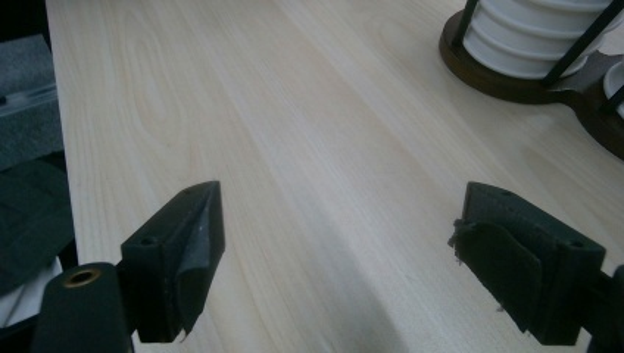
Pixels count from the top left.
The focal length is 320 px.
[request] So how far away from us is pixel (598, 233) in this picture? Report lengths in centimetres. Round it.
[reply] Around 17 centimetres.
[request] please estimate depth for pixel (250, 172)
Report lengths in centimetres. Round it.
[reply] 19 centimetres.
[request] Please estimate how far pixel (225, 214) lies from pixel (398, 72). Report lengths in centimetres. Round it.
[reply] About 16 centimetres apart.
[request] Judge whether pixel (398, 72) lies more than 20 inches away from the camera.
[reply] no
